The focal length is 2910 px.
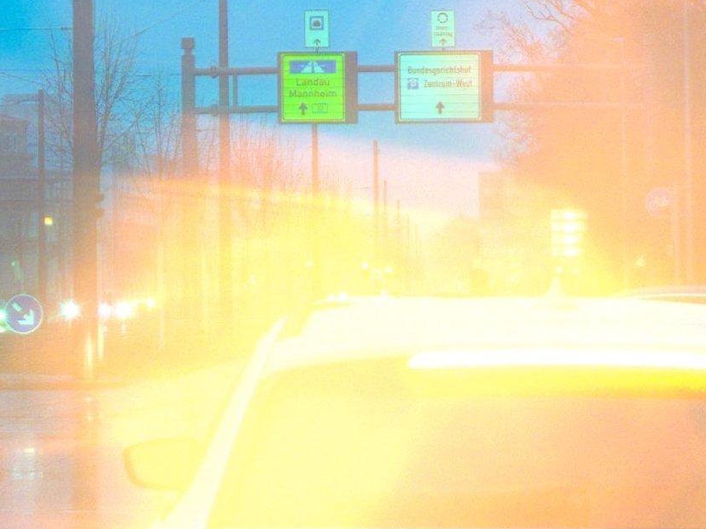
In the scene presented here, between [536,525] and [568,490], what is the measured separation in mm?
80

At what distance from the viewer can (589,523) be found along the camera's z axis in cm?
487

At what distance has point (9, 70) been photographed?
49.2 metres

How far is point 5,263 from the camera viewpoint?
4507cm

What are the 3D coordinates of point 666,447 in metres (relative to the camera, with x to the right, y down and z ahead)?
(0.53, 0.31, 4.88)

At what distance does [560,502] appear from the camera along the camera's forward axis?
4.88 m

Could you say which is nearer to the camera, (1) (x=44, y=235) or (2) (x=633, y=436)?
(2) (x=633, y=436)

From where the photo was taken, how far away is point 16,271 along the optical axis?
45007 mm

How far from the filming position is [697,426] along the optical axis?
15.9 feet

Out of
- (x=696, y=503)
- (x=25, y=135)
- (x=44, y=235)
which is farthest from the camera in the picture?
(x=25, y=135)

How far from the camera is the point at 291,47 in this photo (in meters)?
69.3

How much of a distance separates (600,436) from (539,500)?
15 centimetres

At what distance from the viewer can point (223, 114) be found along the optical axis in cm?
6950

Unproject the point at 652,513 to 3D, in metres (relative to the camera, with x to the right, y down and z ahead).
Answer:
(0.50, 0.41, 4.86)

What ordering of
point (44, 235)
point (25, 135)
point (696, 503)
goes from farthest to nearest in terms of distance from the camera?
point (25, 135), point (44, 235), point (696, 503)

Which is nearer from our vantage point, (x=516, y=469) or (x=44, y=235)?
(x=516, y=469)

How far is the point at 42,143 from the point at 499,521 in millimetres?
40593

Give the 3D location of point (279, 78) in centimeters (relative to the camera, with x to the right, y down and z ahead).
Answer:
(-175, -438, 6945)

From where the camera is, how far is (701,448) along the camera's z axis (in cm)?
486

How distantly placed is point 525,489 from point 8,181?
44.9 metres

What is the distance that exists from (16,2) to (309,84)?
24839 millimetres

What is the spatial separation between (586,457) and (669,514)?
17 cm
